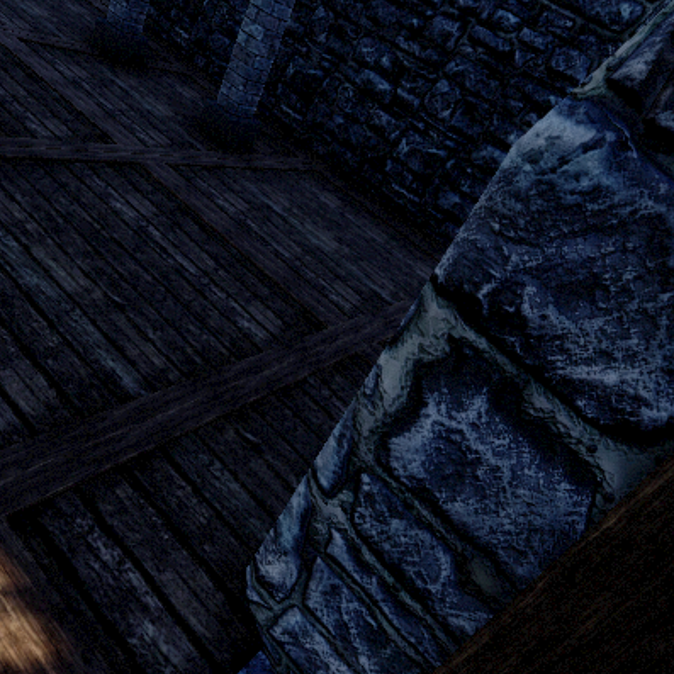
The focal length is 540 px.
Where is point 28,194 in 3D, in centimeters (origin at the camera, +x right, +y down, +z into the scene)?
(-234, -109, 412)

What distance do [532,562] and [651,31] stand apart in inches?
49.9

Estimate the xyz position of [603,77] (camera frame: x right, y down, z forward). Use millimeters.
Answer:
(570, -556, 1130)

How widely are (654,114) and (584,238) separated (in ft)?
0.89

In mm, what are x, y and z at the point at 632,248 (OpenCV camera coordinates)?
(627, -188, 1134)

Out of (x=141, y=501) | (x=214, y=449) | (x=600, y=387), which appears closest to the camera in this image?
(x=600, y=387)

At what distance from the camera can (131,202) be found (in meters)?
4.73

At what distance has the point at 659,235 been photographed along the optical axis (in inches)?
43.3

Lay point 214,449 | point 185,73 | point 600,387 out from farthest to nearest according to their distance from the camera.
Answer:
1. point 185,73
2. point 214,449
3. point 600,387

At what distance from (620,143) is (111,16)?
851 centimetres

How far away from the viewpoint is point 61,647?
198cm

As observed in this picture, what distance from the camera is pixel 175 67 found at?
343 inches

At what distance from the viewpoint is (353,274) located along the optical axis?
5601 millimetres

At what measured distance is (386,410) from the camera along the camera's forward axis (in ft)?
5.25

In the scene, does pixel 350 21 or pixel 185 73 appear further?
pixel 185 73

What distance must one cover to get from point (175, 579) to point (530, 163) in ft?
7.07

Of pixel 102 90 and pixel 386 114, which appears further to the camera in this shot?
pixel 386 114

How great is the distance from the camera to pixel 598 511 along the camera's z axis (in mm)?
1304

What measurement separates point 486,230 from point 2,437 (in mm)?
2357

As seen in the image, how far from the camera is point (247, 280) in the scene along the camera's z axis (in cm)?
455

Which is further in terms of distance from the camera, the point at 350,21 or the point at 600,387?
the point at 350,21

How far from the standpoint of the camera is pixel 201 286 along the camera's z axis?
4190mm

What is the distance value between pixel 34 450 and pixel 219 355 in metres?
1.34
